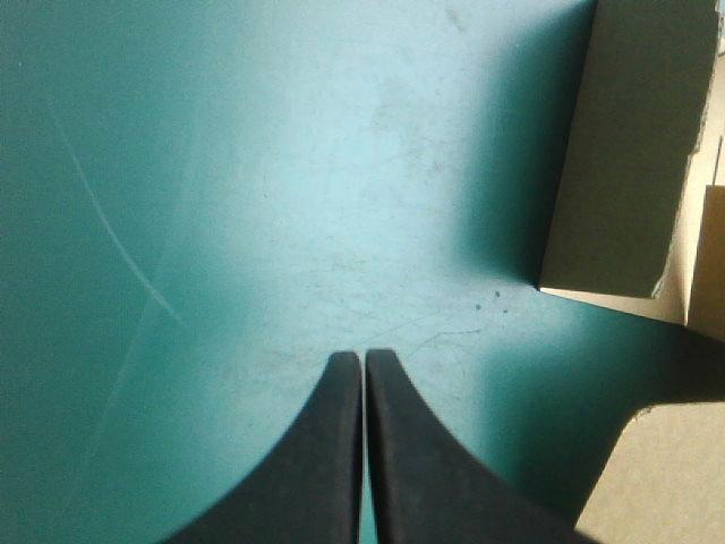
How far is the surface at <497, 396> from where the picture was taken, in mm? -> Approximately 316 mm
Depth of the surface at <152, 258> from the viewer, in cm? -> Approximately 26.2 cm
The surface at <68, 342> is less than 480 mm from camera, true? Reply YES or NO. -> YES
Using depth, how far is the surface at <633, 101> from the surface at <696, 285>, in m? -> Approximately 0.136 m
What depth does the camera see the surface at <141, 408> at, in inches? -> Approximately 10.3 in
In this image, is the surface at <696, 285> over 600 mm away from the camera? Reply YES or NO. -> NO
